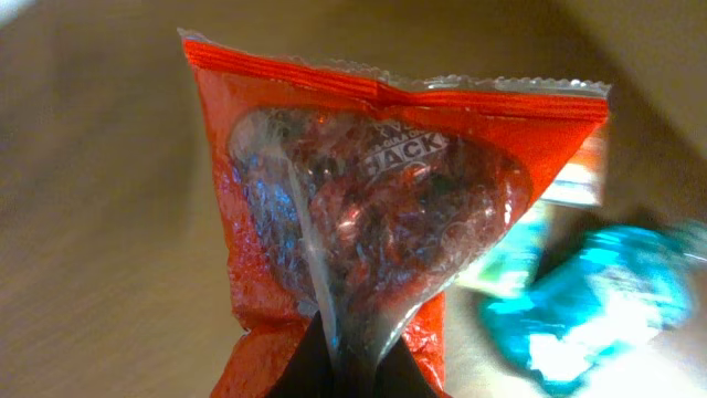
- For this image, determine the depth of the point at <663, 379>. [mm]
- Roughly 290 mm from the viewpoint.
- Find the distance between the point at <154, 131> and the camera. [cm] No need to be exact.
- Roughly 26 cm.
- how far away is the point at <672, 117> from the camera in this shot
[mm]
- Close to 311 mm.
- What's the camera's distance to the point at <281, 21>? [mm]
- Roughly 278 mm from the viewpoint.
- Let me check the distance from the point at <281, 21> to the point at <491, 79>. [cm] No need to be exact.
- I'd say 18 cm.
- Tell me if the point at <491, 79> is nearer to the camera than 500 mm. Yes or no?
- Yes.
